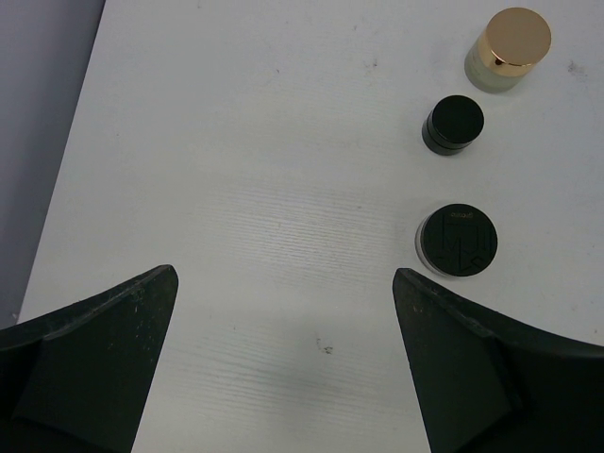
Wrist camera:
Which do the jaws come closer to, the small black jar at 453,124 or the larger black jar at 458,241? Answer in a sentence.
The larger black jar is nearer.
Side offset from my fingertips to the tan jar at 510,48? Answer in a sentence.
That's 0.183 meters to the right.
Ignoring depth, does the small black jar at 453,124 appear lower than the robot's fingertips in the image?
No.
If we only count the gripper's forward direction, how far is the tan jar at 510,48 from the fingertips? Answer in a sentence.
I'd say 0.234 meters.
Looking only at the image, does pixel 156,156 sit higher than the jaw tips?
Yes.
